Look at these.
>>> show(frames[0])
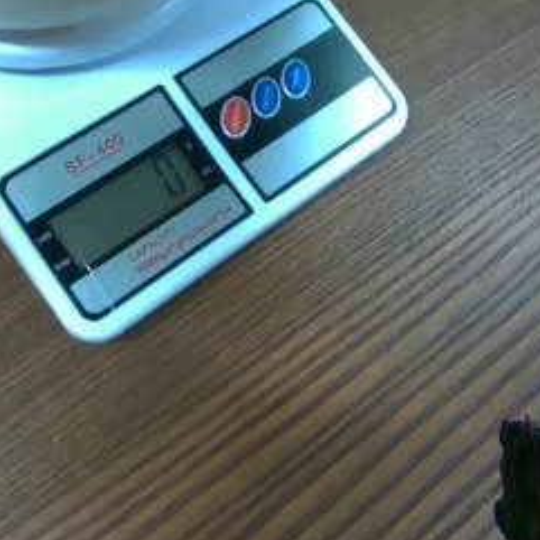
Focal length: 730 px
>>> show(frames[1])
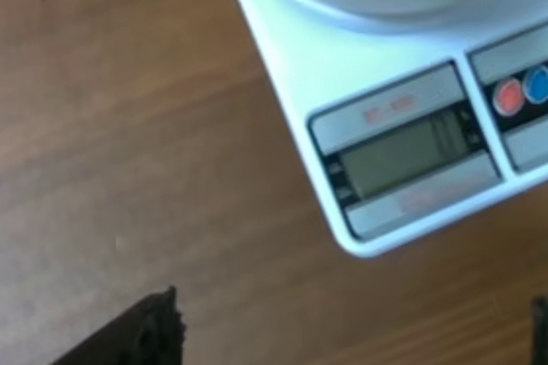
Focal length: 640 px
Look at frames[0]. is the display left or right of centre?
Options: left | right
left

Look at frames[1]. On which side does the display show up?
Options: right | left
right

